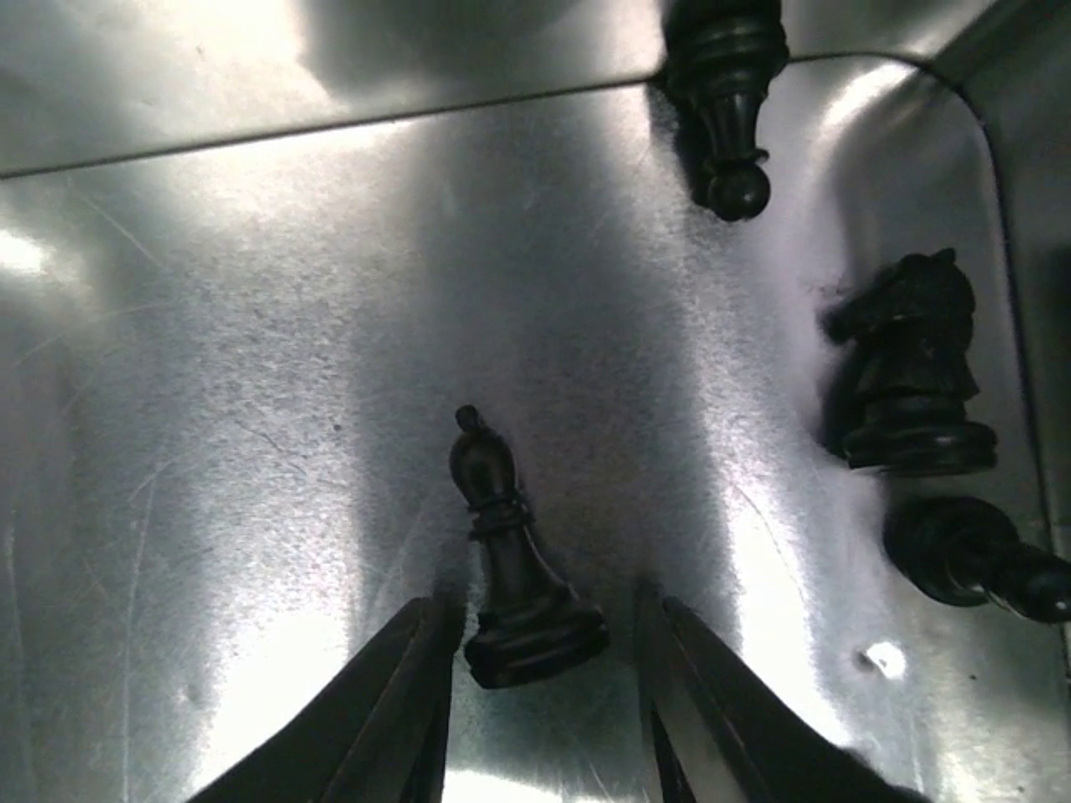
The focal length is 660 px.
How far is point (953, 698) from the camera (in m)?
0.097
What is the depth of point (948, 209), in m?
0.096
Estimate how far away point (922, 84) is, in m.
0.096
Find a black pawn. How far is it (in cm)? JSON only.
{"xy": [958, 547], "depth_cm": 8.7}
